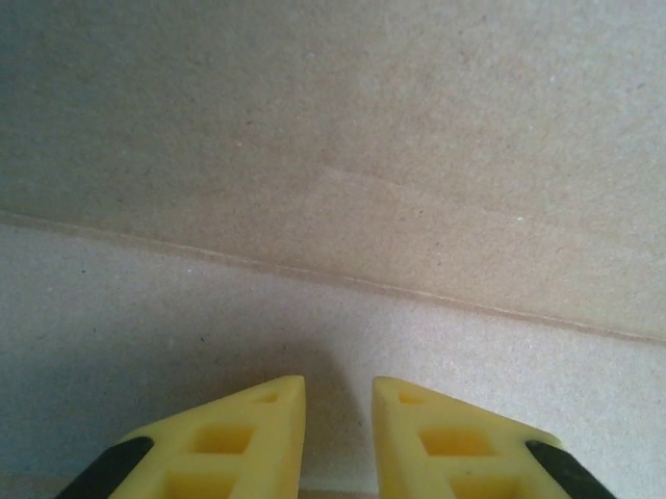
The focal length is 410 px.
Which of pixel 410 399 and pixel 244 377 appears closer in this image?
pixel 410 399

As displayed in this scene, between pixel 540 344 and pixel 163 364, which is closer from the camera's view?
pixel 163 364

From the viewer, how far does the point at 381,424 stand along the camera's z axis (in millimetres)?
77

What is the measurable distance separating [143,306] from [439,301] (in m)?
0.080

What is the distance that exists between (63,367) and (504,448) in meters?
0.090

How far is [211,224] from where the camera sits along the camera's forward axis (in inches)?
3.98

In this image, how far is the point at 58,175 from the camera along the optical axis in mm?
88

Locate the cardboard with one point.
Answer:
(333, 156)

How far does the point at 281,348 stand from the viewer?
103mm

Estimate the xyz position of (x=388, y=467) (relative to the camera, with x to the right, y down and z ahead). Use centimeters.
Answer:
(1.0, 3.7, 6.9)

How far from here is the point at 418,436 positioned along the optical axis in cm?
6.5

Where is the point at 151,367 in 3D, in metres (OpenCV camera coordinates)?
(-0.042, 0.028, 0.094)

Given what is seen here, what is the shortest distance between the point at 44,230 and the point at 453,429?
0.319 ft

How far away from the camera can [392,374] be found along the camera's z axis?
4.30 inches

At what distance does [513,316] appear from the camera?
12.6cm

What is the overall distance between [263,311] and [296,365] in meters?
0.016

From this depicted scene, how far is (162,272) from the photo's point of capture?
3.94 inches
